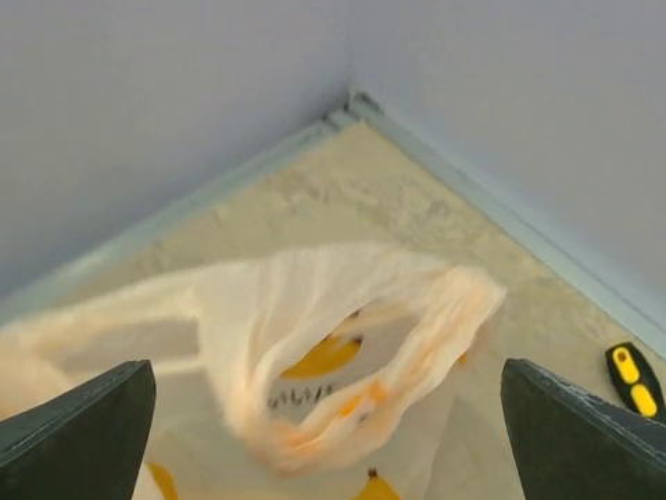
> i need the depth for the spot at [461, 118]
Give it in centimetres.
Somewhere near 60.2 cm.
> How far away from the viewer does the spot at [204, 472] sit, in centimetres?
31.0 cm or so.
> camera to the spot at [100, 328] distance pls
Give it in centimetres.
Approximately 24.8 cm.
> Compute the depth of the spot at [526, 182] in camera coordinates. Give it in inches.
Close to 22.5 in.
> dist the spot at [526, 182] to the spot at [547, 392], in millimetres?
It's about 486 mm.
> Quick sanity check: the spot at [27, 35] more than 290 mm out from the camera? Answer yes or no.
Yes
